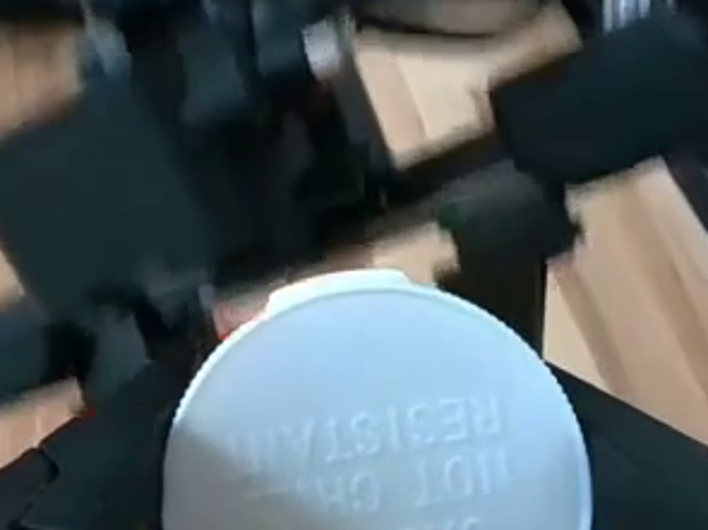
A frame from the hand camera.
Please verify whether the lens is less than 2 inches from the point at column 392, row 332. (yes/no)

no

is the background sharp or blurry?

the background is pretty blurry, with smeared edges on the dark shapes.

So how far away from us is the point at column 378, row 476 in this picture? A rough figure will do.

3 inches

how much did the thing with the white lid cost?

can't tell from the photo.

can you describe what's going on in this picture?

a round white lid with raised lettering fills the bottom middle of the view, with the text appearing upside down. behind it are blurry black parts that look like equipment, over a light wood-look surface.

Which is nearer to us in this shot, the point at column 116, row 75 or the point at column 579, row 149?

the point at column 116, row 75

